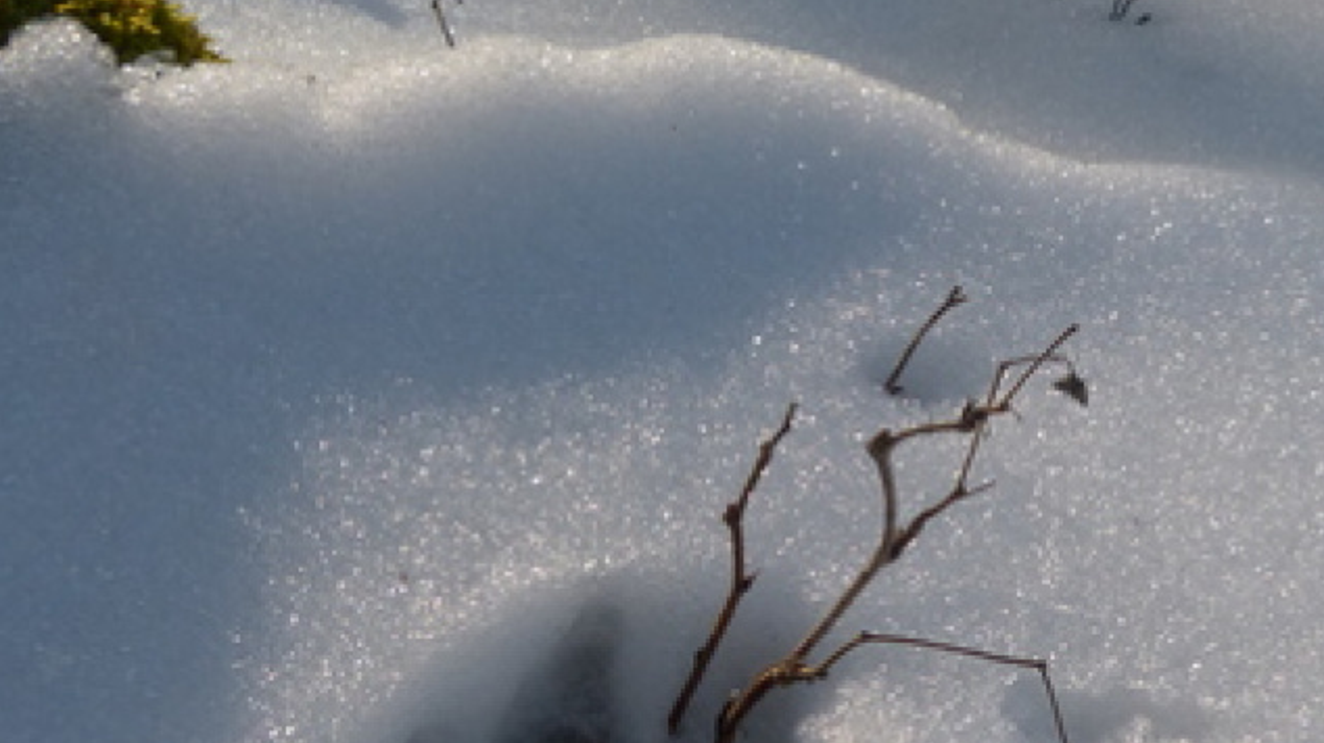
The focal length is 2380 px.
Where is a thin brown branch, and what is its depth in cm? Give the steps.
Location: (736, 579)
Opposite edges: (675, 735), (786, 405)
Size in the image = sqrt((786 - 675)**2 + (735 - 405)**2) = 348 px
Physical size ~ 4.6 cm
Depth = focal length * physical size / size in the image = 2380 * 4.6 / 348 = 31.5 cm
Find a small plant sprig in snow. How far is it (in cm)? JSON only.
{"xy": [828, 660], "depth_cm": 31.5}
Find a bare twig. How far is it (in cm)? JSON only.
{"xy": [873, 558], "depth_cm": 31.5}
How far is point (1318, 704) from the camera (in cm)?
31.6
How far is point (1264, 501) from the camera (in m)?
0.341
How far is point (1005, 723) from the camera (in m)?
0.315
